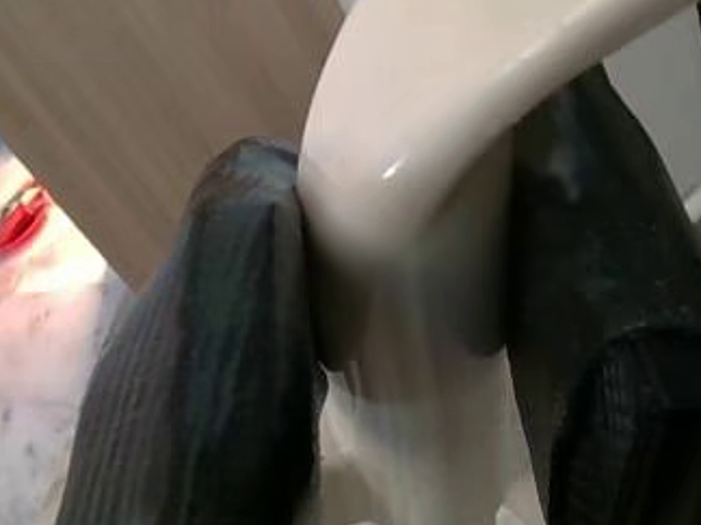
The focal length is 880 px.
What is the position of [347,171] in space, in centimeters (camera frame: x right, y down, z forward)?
(0.0, -0.7, 6.9)

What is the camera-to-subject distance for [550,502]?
0.070 metres

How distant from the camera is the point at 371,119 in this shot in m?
0.067

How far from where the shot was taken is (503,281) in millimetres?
78

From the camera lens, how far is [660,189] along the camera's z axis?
69mm

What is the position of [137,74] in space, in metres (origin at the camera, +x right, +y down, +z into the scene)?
(-0.249, -0.221, 0.998)

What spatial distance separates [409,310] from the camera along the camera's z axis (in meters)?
0.077

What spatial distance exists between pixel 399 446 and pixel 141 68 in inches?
37.92

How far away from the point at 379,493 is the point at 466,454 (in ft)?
0.044

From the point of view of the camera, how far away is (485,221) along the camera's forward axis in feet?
0.233

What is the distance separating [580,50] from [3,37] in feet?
3.134

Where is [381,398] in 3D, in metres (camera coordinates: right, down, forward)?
(0.003, 0.014, 0.091)

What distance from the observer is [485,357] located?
0.087 metres

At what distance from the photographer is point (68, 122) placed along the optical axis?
97.8 cm

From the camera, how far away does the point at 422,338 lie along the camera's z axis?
0.081 m
